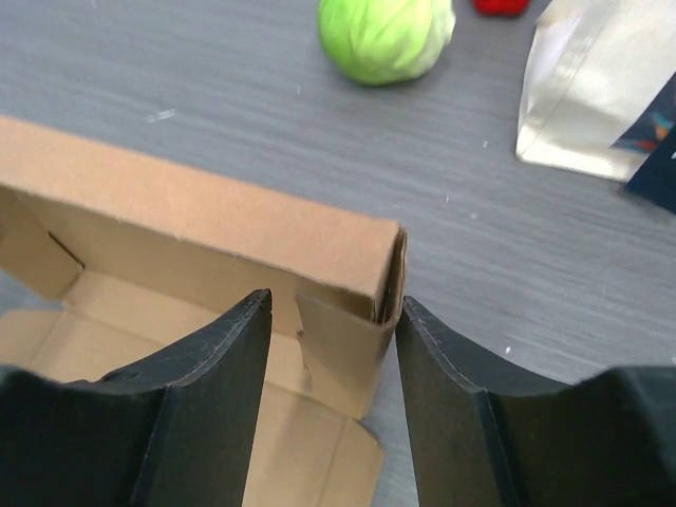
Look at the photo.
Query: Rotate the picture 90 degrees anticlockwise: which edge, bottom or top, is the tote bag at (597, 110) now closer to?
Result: top
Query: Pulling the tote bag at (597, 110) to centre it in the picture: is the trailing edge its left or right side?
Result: right
